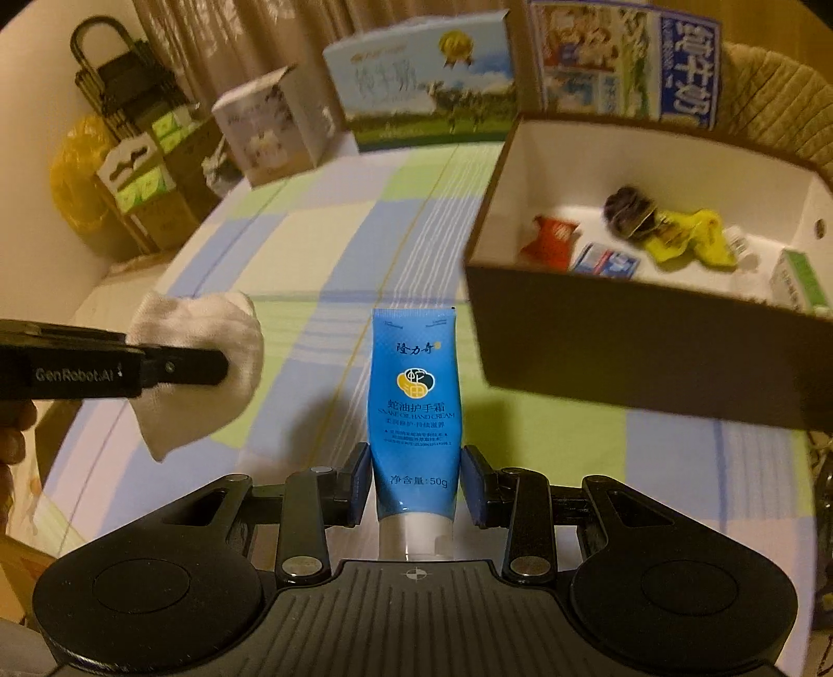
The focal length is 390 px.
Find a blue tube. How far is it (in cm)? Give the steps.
Location: (415, 422)
Endpoints: (368, 414), (461, 414)
Size in pixels = 461 - 368 = 93 px
Physical size ≈ 3.7 cm
Depth = focal length * physical size / size in pixels = 390 * 3.7 / 93 = 15.5 cm
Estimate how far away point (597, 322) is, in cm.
19.2
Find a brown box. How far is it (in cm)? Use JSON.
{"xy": [664, 341], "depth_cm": 18.3}
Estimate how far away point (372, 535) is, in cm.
23.8
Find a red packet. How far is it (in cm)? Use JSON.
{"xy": [551, 248], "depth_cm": 33.3}
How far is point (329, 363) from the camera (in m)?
0.34
